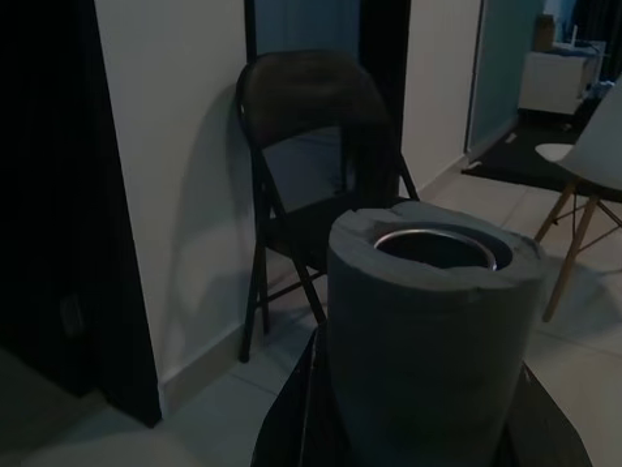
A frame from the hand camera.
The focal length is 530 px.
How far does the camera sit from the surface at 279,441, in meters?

approximately 0.072 meters

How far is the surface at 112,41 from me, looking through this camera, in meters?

approximately 0.814 meters

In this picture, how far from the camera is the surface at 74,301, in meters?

approximately 1.088 meters

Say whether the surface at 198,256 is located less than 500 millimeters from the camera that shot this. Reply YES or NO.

NO

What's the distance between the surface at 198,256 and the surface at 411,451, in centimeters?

approximately 105.9 centimeters

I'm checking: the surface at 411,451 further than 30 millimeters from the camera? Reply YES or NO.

YES

